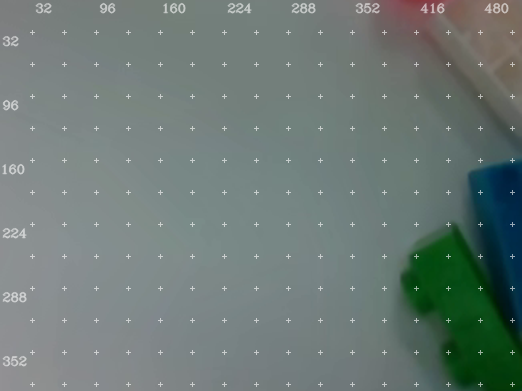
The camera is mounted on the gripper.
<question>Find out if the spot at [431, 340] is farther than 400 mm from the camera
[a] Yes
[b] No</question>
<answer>b</answer>
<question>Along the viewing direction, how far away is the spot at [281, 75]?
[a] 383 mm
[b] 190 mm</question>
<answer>b</answer>
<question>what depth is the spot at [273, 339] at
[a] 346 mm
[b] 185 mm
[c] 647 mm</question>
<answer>b</answer>
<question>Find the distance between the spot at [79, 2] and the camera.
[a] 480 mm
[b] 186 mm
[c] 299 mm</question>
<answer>b</answer>
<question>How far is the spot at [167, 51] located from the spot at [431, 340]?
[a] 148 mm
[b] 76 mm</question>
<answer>b</answer>
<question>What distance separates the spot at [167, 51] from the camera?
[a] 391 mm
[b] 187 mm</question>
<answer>b</answer>
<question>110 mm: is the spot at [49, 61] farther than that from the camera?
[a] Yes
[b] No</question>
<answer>a</answer>
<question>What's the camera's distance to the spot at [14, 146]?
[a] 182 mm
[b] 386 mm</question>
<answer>a</answer>
